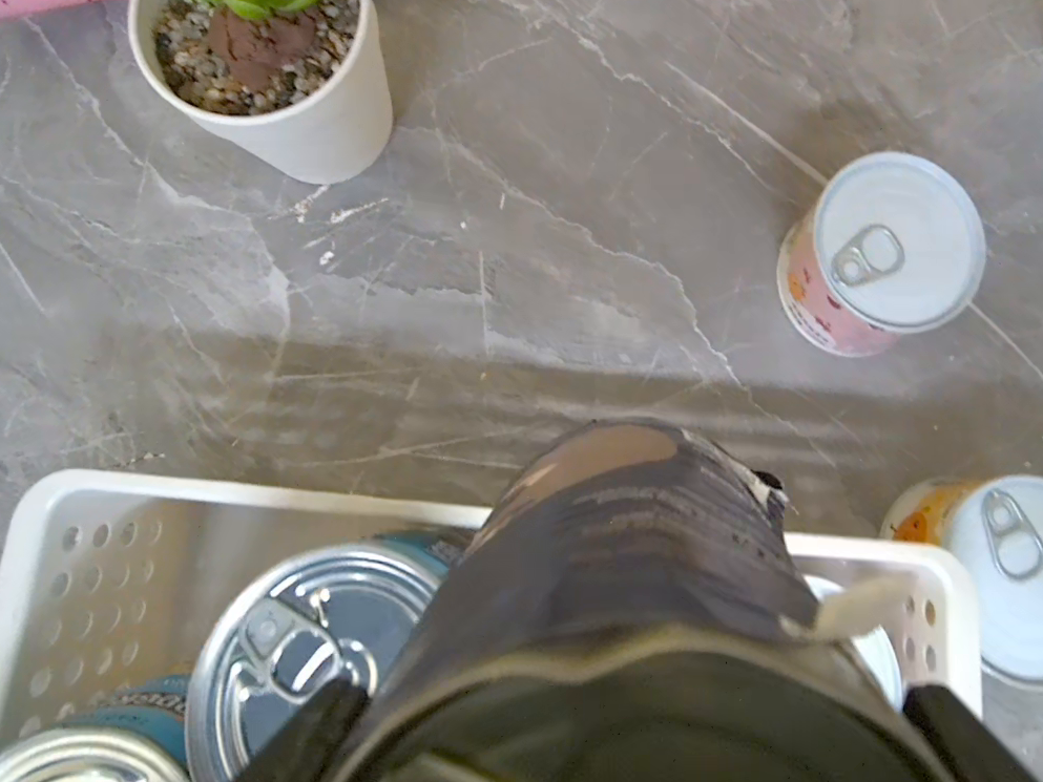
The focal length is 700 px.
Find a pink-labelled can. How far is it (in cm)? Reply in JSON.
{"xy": [885, 253], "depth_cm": 30.4}
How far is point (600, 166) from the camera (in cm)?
36.9
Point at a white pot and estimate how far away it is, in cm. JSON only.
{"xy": [318, 140], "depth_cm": 30.1}
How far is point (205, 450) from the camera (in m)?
0.328
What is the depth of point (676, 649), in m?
0.067
